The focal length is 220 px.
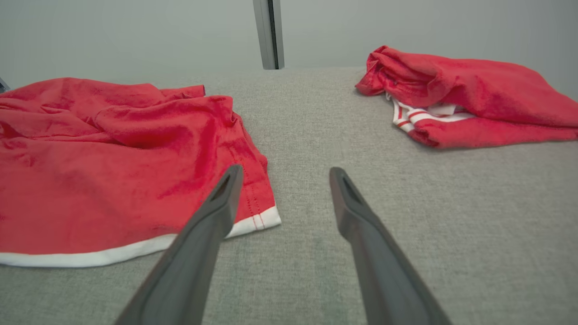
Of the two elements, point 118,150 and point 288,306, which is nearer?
point 288,306

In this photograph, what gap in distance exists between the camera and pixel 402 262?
63mm

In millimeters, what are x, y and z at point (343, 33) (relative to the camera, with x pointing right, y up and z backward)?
(145, 326, -566)

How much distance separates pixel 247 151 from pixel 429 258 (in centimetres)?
13.8

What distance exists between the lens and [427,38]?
1.814 ft

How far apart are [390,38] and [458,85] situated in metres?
0.471

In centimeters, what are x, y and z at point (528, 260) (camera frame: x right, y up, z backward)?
(14.3, -6.0, -12.3)

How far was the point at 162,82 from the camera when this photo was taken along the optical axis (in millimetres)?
345

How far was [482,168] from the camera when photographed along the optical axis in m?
0.175

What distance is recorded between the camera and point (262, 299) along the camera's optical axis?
0.396ft

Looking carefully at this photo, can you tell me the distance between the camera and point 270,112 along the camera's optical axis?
0.247 meters

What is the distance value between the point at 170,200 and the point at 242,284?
0.079 metres

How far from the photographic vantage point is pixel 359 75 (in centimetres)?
32.0

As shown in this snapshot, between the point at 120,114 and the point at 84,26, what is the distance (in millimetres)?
679

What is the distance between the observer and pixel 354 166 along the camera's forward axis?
7.16 inches

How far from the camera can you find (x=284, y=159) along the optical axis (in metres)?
0.191

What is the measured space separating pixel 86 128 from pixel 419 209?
298 millimetres

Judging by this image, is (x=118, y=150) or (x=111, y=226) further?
(x=118, y=150)

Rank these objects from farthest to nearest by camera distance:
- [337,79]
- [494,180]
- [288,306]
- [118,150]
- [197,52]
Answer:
1. [197,52]
2. [337,79]
3. [118,150]
4. [494,180]
5. [288,306]

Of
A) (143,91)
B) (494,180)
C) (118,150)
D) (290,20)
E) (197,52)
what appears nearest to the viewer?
(494,180)

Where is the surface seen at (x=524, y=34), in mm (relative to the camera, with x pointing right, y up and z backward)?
(594, 313, -516)

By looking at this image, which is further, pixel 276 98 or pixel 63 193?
pixel 276 98

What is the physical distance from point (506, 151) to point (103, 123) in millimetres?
355
